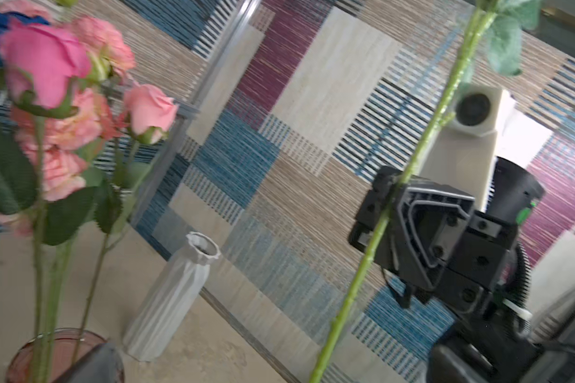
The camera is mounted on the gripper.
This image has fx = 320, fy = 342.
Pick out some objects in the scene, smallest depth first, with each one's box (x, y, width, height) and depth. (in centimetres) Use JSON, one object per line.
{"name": "pink rose", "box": [17, 133, 71, 69], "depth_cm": 25.8}
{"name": "pink rose", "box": [10, 88, 95, 63], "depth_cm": 26.0}
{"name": "pink rose", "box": [62, 16, 73, 61], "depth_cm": 31.8}
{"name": "pink rose", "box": [122, 85, 57, 51], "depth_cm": 33.5}
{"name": "white ribbed vase", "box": [124, 232, 96, 129], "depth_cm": 59.2}

